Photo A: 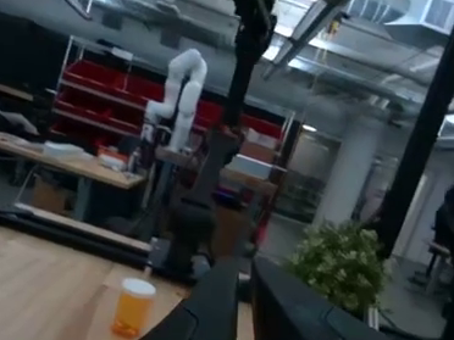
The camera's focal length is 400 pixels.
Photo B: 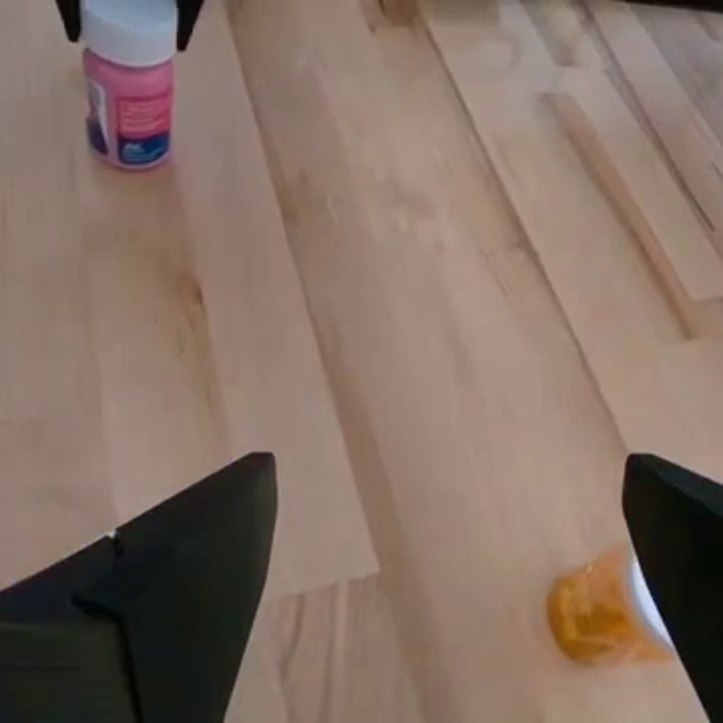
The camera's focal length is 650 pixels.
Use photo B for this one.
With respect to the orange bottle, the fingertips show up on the left side of the frame.
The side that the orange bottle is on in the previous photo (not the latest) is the left.
